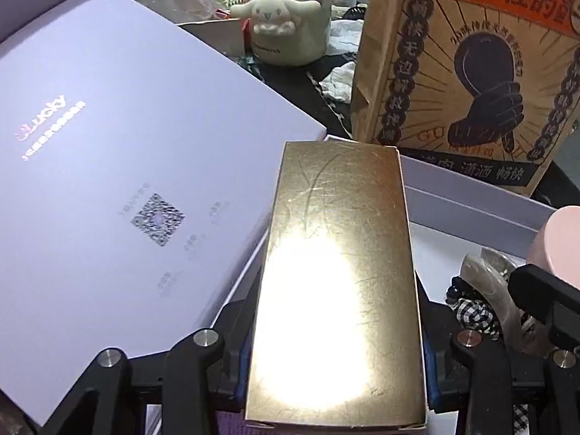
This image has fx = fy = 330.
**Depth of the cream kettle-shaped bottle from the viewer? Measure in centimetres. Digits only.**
29.1

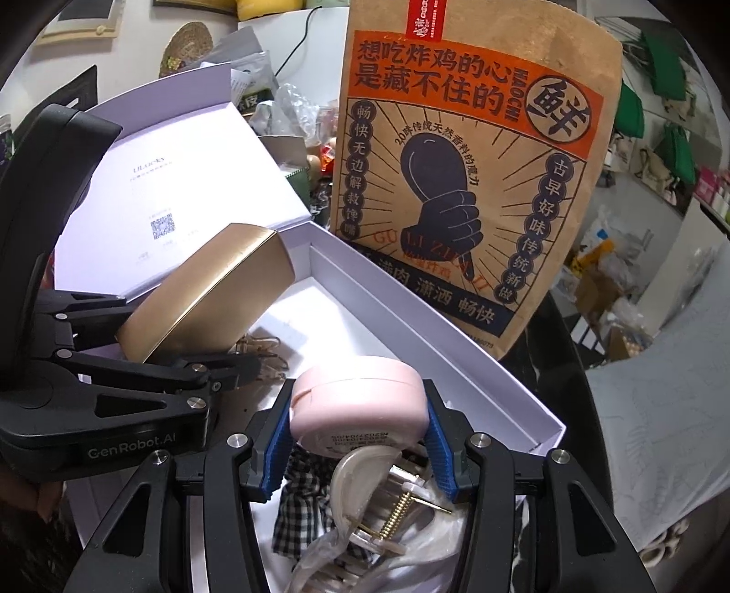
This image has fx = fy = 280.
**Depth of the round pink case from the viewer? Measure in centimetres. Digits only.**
8.6

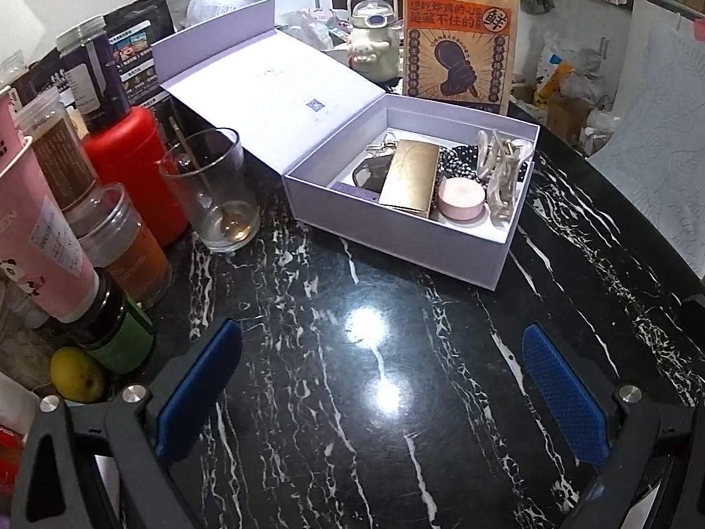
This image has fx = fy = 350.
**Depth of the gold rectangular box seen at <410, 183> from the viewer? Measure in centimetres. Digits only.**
31.5

